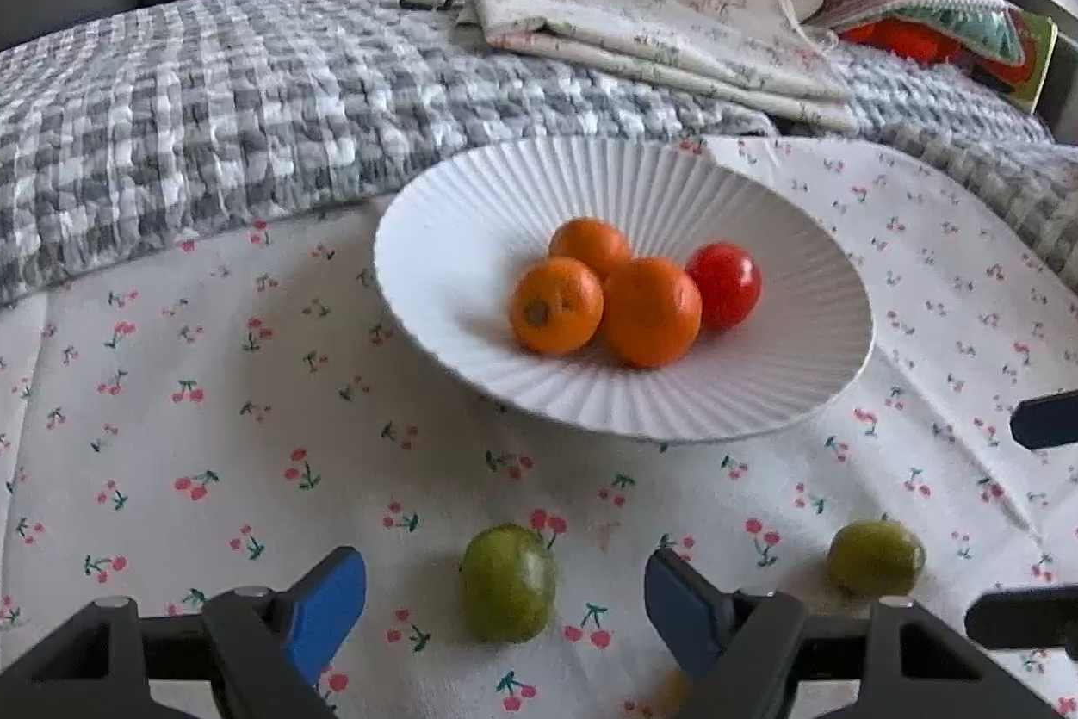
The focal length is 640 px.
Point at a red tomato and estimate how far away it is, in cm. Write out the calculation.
Pixel: (727, 279)
Edge pixels: (713, 243), (739, 322)
Apparent size = sqrt((739 - 713)**2 + (322 - 243)**2) = 83 px
True size ~ 3.4 cm
Depth = focal length * true size / apparent size = 640 * 3.4 / 83 = 26.2 cm
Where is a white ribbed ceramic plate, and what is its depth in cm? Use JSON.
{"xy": [459, 236], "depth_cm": 27.8}
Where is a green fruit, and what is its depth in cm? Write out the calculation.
Pixel: (506, 562)
Edge pixels: (508, 524), (508, 641)
Apparent size = 641 - 524 = 117 px
True size ~ 3.4 cm
Depth = focal length * true size / apparent size = 640 * 3.4 / 117 = 18.6 cm
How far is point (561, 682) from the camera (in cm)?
17.4
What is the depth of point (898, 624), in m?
0.08
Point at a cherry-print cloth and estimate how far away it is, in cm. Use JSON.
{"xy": [167, 430], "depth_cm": 22.8}
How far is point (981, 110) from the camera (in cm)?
52.1
